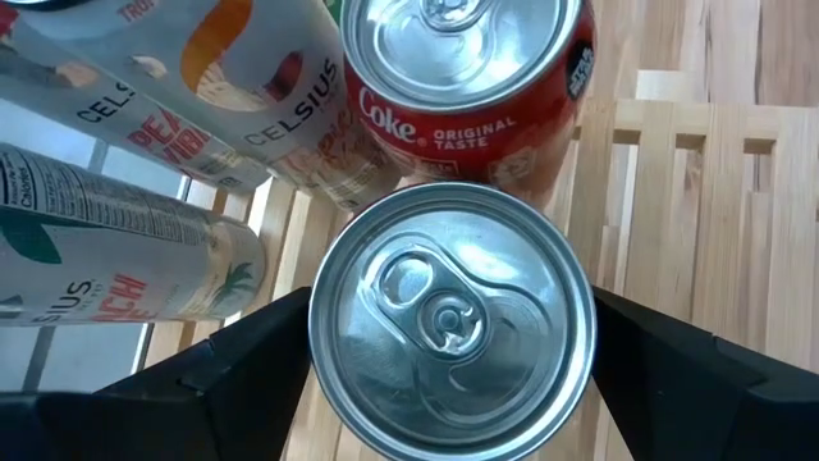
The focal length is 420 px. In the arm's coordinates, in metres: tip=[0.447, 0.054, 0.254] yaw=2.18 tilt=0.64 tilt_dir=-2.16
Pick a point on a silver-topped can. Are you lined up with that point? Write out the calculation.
Silver-topped can: pixel (451, 319)
Where the gripper would land if it went straight down: (450, 306)
Gap right in the picture ≈ 0.006 m
Gap up in the picture ≈ -0.004 m
Picture right, in the arm's axes = (cos(yaw), sin(yaw)) = (cos(2.18), sin(2.18)) = (-0.572, 0.820)
Picture up, in the arm's axes = (-sin(yaw), cos(yaw)) = (-0.820, -0.572)
Move = gap right × picture right + gap up × picture up = 0.006 × (-0.572, 0.820) + (-0.004) × (-0.820, -0.572) = (0.000, 0.007) m
Goal = tip + move = (0.447, 0.054) + (0.000, 0.007) = (0.447, 0.061) m
Distance to move = √(0.000² + 0.007²) = 0.007 m
Lined up (within 0.02 m)? 0.007 < 0.02, so yes
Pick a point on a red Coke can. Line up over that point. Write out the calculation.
Red Coke can: pixel (476, 78)
Where the gripper would land if it went straight down: (450, 306)
Gap right in the picture ≈ 0.013 m
Gap up in the picture ≈ 0.043 m
Picture right, in the arm's axes = (cos(yaw), sin(yaw)) = (cos(2.18), sin(2.18)) = (-0.572, 0.820)
Picture up, in the arm's axes = (-sin(yaw), cos(yaw)) = (-0.820, -0.572)
Move = gap right × picture right + gap up × picture up = 0.013 × (-0.572, 0.820) + 0.043 × (-0.820, -0.572) = (-0.043, -0.014) m
Goal = tip + move = (0.447, 0.054) + (-0.043, -0.014) = (0.404, 0.040) m
Distance to move = √((-0.043)² + (-0.014)²) = 0.045 m
Lined up already (within 0.02 m)? 0.045 ≥ 0.02, so no
